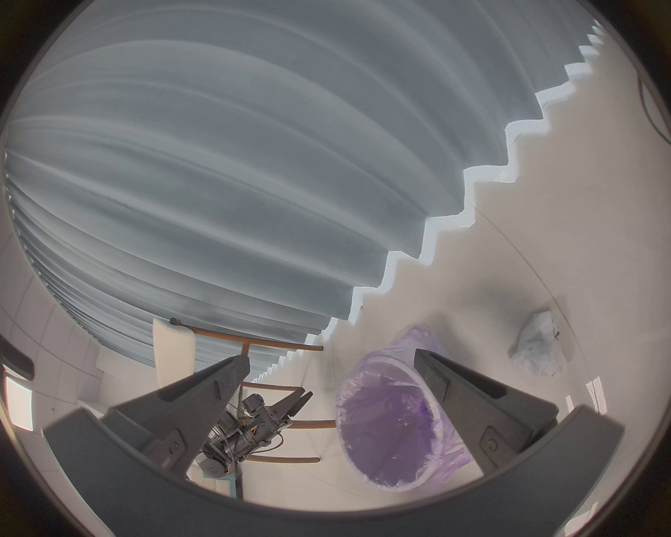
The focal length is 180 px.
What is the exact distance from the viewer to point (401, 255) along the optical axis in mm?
609

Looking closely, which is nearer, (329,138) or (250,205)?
(329,138)

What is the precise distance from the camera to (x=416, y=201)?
0.469m

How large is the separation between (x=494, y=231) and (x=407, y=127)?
0.308 metres

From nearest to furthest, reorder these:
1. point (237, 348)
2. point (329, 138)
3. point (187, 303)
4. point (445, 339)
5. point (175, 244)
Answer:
1. point (329, 138)
2. point (445, 339)
3. point (175, 244)
4. point (187, 303)
5. point (237, 348)

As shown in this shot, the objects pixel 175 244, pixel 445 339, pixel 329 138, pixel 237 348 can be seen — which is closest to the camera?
pixel 329 138

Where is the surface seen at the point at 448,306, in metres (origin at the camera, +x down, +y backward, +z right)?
(0.096, -0.406, 0.286)

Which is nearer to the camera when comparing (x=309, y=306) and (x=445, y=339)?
(x=445, y=339)

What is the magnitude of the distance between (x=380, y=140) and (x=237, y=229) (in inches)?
15.42

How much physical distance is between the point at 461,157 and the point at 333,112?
14.55 inches

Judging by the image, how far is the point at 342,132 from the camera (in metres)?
0.306

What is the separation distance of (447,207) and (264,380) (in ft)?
6.594

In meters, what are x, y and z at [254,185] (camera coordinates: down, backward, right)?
(-0.213, -0.419, -0.209)

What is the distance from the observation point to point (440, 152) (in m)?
0.338

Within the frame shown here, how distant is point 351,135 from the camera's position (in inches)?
12.08

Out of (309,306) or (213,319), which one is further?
(213,319)

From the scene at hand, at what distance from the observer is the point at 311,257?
52.4 cm

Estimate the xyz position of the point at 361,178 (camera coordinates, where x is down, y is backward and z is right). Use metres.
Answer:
(-0.215, -0.402, 0.063)

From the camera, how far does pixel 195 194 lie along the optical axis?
0.371m

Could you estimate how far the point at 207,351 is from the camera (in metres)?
1.131

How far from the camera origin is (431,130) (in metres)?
0.320

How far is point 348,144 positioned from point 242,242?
35.6 cm

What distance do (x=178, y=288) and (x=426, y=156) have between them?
0.889 meters
